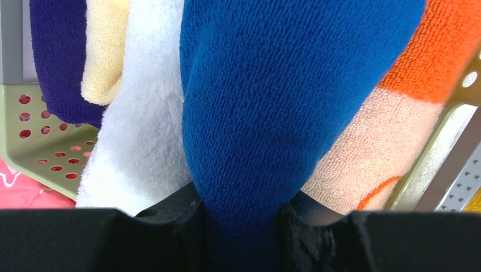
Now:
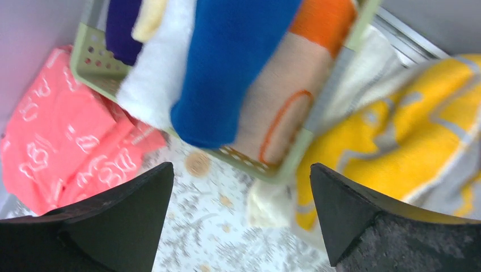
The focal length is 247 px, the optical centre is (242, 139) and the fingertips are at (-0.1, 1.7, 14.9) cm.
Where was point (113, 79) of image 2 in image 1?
[76, 146]
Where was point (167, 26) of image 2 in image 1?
[134, 86]
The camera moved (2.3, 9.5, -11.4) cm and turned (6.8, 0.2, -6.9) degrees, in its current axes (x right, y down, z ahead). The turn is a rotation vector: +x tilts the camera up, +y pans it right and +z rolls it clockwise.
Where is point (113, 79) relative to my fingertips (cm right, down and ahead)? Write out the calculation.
Same point in image 1: (76, 146)
Lens distortion: small
Without the rotation = (76, 146) rotated by (-6.8, -0.2, 6.9) degrees = (72, 155)
Parallax in y = 155 − 79 = 76 px
Pixels from centre = 155 − 139 = 16 px
Depth = (focal length × move down − pixels from centre × move ahead) / parallax = (247 × 9.5 − 16 × (-11.4)) / 76 = (2346.5 − (-182.4)) / 76 = 2528.9 / 76 = 33.3 cm
Right of the camera ≈ -17.6 cm
Down from the camera ≈ -8.1 cm
Offset = (right, down, depth) − fingertips = (-17.6, -8.1, 33.3) − (-0.1, 1.7, 14.9) = (-17.5, -9.8, 18.4) cm
Is that point where the fingertips would close? no
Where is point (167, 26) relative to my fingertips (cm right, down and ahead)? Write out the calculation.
Same point in image 1: (134, 86)
Lens distortion: small
Without the rotation = (134, 86) rotated by (-6.8, -0.2, 6.9) degrees = (141, 104)
Parallax in y = 104 − 26 = 78 px
Pixels from centre = 104 − 139 = -35 px
Depth = (focal length × move down − pixels from centre × move ahead) / parallax = (247 × 9.5 − (-35) × (-11.4)) / 78 = (2346.5 − 399) / 78 = 1947.5 / 78 = 25.0 cm
Right of the camera = (x − centre x) × depth / focal length = (167 − 242) × 25.0 / 247 = -7.6 cm
Down from the camera = (y − centre y) × depth / focal length = (26 − 139) × 25.0 / 247 = -11.4 cm
Offset = (right, down, depth) − fingertips = (-7.6, -11.4, 25.0) − (-0.1, 1.7, 14.9) = (-7.5, -13.1, 10.1) cm
Is that point where the fingertips would close? no
